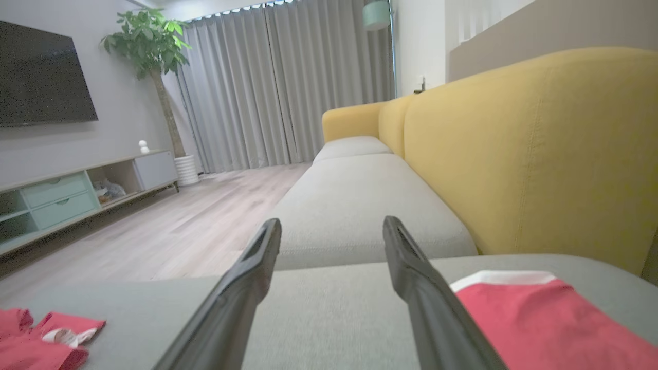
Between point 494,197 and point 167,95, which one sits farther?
point 167,95

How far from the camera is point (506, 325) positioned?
8.64 inches

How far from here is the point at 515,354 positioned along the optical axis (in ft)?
0.640

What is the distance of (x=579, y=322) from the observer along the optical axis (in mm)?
217

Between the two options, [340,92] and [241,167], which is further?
[241,167]

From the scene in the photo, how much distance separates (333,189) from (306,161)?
2.900m

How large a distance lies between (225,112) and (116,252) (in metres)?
2.589

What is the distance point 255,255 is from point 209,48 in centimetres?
413.3

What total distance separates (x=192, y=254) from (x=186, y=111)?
3016mm

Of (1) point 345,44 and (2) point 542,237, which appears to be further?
(1) point 345,44

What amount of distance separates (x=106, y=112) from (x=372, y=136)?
2.577 metres

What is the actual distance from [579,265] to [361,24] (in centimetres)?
358.2

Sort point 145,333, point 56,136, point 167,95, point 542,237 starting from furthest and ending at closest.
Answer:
point 167,95, point 56,136, point 542,237, point 145,333

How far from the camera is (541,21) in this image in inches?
29.32

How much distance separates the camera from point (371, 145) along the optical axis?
1945 mm

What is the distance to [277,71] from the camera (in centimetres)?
332.5

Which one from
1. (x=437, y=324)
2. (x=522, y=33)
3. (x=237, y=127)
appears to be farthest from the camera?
(x=237, y=127)

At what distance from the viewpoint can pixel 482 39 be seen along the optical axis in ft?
3.639

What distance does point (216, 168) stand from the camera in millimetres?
3802

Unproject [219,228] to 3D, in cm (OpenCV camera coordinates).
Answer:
(-72.0, 15.0, 165.8)

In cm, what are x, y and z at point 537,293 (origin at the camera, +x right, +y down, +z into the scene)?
(20.8, 8.8, 24.7)

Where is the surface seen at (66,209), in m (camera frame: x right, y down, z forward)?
(-1.841, 0.027, 1.703)

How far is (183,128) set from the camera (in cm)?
352.7
